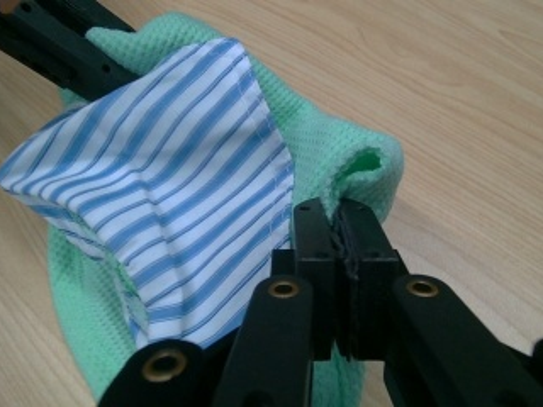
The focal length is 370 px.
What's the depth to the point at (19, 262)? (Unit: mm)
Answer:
Somewhere near 176 millimeters.
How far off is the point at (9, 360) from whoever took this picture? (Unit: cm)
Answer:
Looks like 15.6 centimeters.
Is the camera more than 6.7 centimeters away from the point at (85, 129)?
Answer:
Yes
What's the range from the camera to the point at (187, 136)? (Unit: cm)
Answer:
The camera is 11.7 centimeters from the point at (187, 136).
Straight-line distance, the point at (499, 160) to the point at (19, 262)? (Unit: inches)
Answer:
About 9.5 inches, straight-line.
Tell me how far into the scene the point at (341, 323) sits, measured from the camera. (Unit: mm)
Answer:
That's 79 millimeters.
